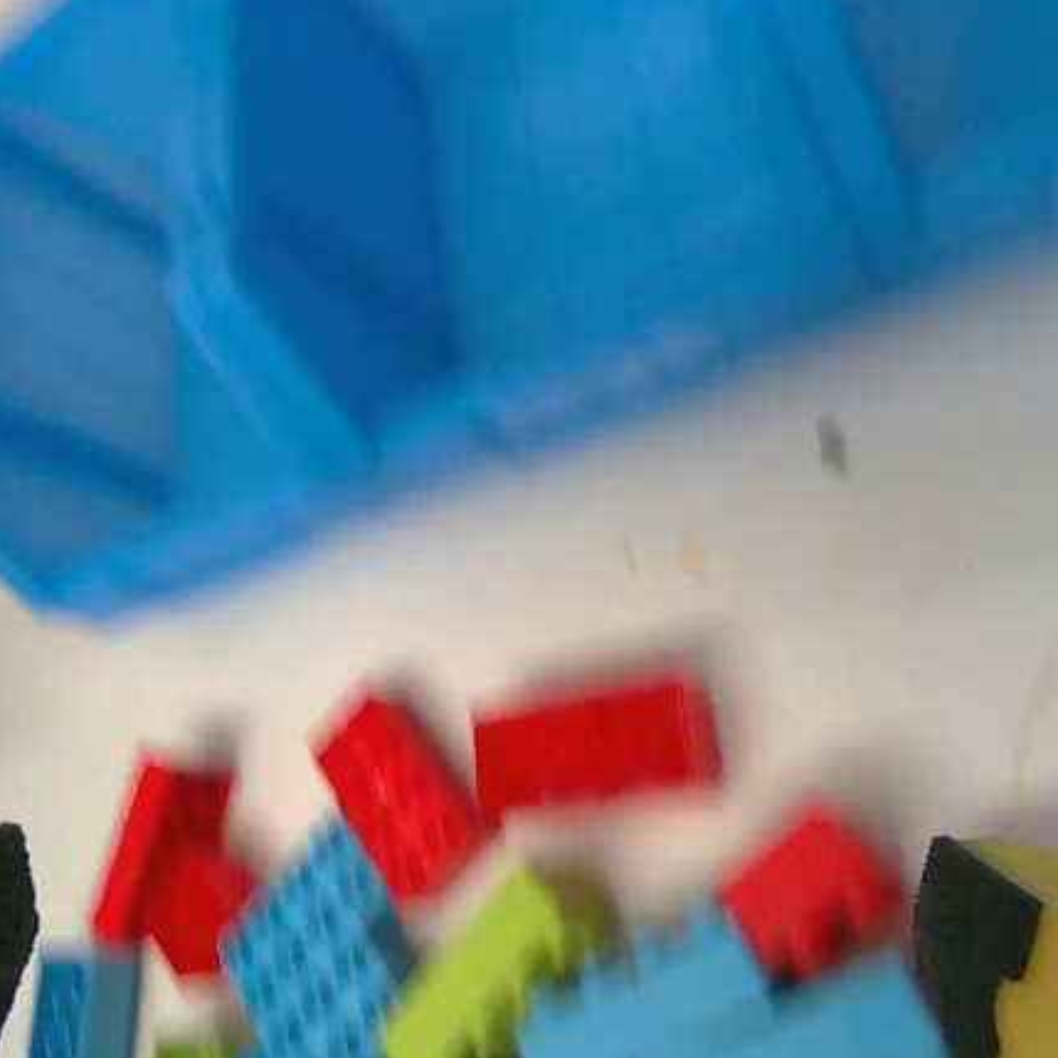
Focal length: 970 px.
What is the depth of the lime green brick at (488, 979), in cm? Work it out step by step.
Actual size ~ 2.4 cm
Edge pixels: (450, 945), (523, 1011)
Size in the image = sqrt((523 - 450)**2 + (1011 - 945)**2) = 98 px
Distance = focal length * actual size / size in the image = 970 * 2.4 / 98 = 23.8 cm
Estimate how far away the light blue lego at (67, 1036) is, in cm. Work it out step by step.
Actual size ~ 3.6 cm
Edge pixels: (33, 1033), (131, 1043)
Size in the image = sqrt((131 - 33)**2 + (1043 - 1033)**2) = 99 px
Distance = focal length * actual size / size in the image = 970 * 3.6 / 99 = 35.3 cm
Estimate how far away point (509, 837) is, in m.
0.29
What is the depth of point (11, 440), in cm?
36.3
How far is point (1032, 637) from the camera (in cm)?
22.4
